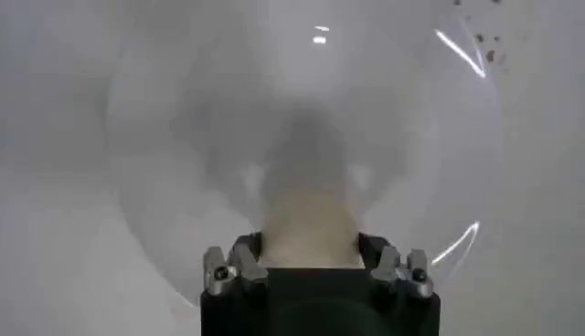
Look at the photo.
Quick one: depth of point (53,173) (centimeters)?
Depth: 22 cm.
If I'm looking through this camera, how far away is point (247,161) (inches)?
Its depth is about 10 in.
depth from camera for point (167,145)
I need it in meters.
It's about 0.23 m away.
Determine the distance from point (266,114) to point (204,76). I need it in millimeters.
Somewhere around 56 mm.
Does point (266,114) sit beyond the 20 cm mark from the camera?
yes
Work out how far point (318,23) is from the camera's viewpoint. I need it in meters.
Its depth is about 0.25 m.
